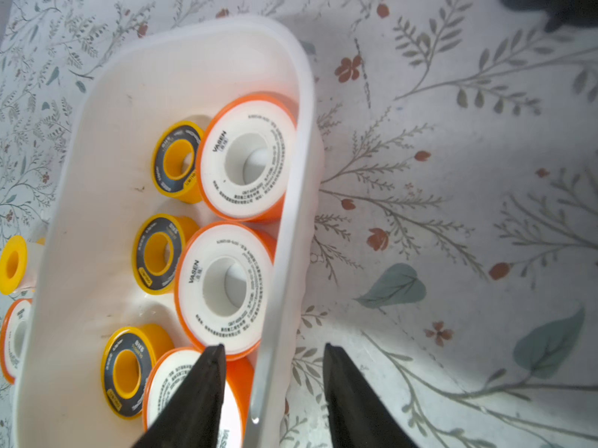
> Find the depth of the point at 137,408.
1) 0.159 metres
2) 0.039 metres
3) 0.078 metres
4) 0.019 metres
1
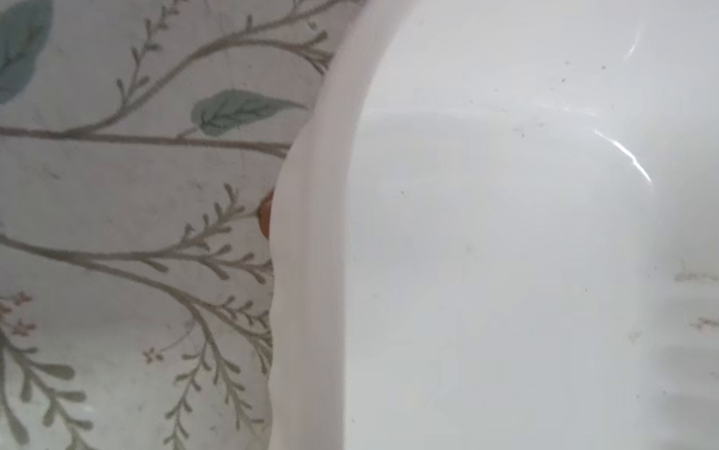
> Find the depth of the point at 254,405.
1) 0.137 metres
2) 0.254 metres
1
